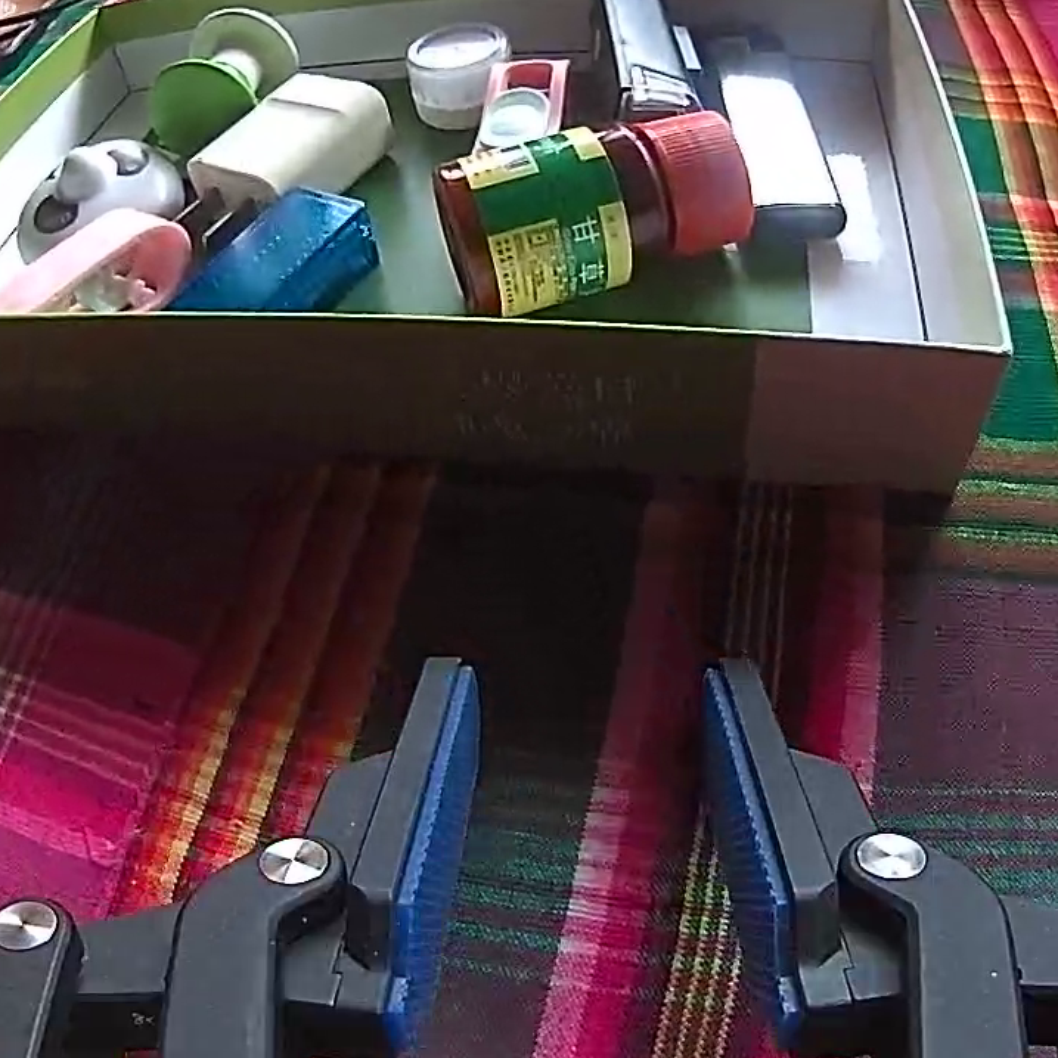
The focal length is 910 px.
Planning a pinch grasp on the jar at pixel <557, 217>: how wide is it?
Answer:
I'd put it at 3.0 centimetres.
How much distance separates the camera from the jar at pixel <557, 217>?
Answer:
It's about 15.3 centimetres away.
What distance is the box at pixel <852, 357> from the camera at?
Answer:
It's 12.1 centimetres away.
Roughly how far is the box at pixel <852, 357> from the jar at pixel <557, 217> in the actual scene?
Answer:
Somewhere around 5.9 centimetres.
